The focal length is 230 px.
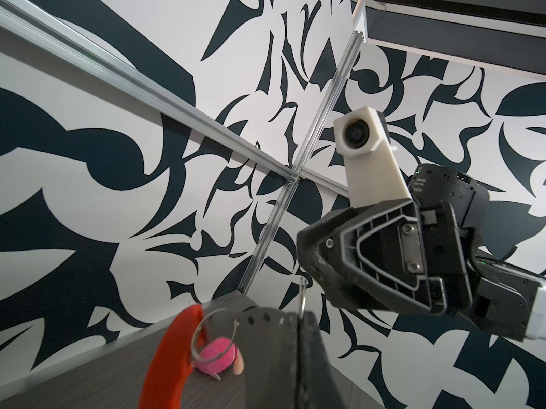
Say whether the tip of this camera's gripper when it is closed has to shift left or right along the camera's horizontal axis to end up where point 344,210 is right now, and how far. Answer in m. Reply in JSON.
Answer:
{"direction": "right", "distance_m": 0.040}

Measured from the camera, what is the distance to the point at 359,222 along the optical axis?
0.359 ft

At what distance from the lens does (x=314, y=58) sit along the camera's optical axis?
2.083 feet

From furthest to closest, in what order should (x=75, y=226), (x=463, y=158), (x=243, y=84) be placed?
(x=463, y=158), (x=243, y=84), (x=75, y=226)

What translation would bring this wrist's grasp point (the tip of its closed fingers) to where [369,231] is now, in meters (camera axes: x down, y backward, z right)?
(-0.035, -0.018, 0.040)

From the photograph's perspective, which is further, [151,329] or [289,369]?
[151,329]

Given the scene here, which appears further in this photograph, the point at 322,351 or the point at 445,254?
the point at 445,254

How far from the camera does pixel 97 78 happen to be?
11.72 inches

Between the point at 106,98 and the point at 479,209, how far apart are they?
446mm

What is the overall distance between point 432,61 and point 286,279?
0.833 m

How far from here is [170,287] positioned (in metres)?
0.565

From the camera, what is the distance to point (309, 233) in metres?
0.122

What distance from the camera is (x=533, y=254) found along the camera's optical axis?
1.721 ft

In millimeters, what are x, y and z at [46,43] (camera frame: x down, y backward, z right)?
(-141, -234, -210)

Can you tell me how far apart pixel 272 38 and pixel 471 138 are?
0.617 meters

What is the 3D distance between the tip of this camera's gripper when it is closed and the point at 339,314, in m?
0.719

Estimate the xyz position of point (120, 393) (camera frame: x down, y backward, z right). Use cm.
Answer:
(27.0, -39.0, -22.9)

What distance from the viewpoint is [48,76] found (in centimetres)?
26.7

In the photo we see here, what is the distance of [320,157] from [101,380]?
0.724m

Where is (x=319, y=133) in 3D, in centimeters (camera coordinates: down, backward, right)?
(-24.1, -80.9, 17.3)

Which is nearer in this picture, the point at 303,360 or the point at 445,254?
the point at 303,360

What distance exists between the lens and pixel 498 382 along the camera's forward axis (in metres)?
0.537

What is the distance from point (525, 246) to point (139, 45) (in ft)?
2.993

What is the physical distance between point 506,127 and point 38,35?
94.2 cm

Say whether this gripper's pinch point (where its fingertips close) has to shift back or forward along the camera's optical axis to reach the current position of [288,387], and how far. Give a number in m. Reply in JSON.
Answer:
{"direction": "back", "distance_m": 0.035}

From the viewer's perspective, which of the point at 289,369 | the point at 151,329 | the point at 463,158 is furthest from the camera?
the point at 463,158

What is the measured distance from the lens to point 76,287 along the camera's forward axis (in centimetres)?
39.1
